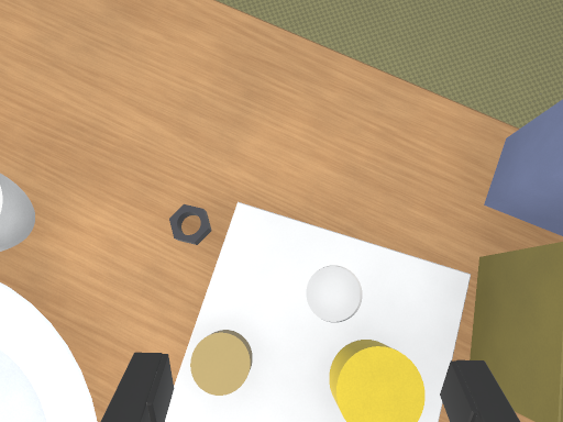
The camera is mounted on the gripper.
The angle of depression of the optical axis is 79°.
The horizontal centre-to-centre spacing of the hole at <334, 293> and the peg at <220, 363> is 6.4 cm.
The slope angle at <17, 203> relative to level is 85°.
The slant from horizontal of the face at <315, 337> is 0°.
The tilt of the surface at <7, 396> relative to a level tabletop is 0°.
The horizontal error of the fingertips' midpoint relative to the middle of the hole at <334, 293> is 3.3 cm.
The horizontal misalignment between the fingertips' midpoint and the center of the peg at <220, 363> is 3.8 cm.
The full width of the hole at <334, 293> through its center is 2.9 cm.
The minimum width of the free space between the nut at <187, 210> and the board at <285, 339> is 1.1 cm.
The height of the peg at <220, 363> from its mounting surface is 1.5 cm.
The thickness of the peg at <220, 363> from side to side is 2.8 cm.
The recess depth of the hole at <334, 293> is 0.6 cm.
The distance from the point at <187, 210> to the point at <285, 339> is 8.5 cm.
